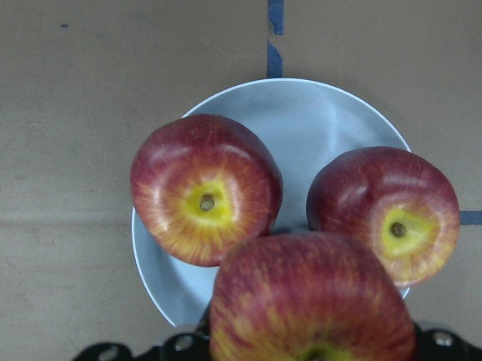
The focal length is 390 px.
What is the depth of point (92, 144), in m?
0.242
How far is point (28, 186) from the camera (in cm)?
24.3
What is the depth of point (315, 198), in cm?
21.1
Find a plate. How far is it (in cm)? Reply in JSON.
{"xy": [308, 121], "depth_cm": 24.2}
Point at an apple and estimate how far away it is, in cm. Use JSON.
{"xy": [206, 177], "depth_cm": 17.8}
